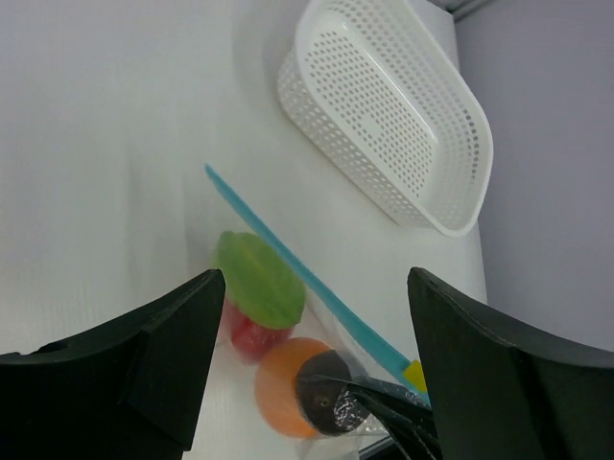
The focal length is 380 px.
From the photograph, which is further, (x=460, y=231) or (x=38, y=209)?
(x=460, y=231)

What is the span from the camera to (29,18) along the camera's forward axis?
31.3 centimetres

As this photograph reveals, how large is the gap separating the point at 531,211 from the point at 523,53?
0.927 ft

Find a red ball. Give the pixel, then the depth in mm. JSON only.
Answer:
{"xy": [249, 335], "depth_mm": 300}

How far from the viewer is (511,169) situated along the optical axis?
686 millimetres

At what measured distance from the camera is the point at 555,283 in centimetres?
63.5

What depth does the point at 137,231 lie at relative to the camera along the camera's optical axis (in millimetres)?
345

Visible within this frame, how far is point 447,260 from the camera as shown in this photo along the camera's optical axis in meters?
0.62

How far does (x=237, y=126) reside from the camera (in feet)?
1.37

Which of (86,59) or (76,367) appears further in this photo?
(86,59)

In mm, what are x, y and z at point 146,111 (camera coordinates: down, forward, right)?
(-116, 361, -161)

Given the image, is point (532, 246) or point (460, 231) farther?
point (532, 246)

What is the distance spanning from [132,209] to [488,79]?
2.234 ft

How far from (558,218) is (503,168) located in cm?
13.4

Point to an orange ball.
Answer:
(284, 389)

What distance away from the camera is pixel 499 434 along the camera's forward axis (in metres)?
0.08

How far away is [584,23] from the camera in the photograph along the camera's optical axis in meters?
0.59

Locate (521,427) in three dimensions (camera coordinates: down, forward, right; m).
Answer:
(0.036, 0.068, 0.038)

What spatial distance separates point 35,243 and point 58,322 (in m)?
0.07
